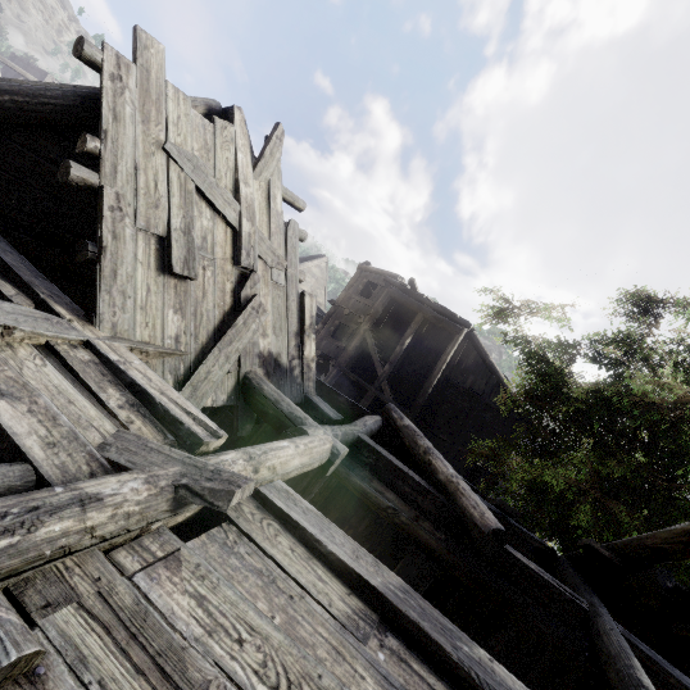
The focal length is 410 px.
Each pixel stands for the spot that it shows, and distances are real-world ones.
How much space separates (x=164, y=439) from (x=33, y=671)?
1.99 m

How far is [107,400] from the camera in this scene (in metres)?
3.19

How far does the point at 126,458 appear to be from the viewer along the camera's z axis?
2566 mm

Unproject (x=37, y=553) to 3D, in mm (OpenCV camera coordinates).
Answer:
(-1193, 811, 1567)

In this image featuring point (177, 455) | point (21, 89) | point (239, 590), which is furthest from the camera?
point (21, 89)

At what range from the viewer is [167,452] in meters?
2.77

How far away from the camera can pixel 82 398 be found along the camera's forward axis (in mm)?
3093

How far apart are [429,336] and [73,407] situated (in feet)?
71.6

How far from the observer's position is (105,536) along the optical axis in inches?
74.2

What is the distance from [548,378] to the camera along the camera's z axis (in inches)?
516

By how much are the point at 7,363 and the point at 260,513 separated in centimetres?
207

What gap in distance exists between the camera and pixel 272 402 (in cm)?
563

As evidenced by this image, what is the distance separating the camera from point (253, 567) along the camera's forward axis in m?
2.37

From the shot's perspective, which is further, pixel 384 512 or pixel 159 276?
pixel 384 512

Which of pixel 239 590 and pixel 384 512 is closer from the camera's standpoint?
pixel 239 590

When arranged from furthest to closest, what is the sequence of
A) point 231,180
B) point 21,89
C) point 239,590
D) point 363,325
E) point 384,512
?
1. point 363,325
2. point 384,512
3. point 231,180
4. point 21,89
5. point 239,590

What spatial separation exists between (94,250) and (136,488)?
10.0 feet

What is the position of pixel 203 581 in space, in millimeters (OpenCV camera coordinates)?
(-711, 1190, 2020)

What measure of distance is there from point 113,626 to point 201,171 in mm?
5301

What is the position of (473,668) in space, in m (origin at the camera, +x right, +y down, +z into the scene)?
(0.83, 2.10, 2.58)

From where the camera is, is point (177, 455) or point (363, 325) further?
point (363, 325)

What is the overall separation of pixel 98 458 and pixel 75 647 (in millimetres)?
1282

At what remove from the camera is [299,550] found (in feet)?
9.09
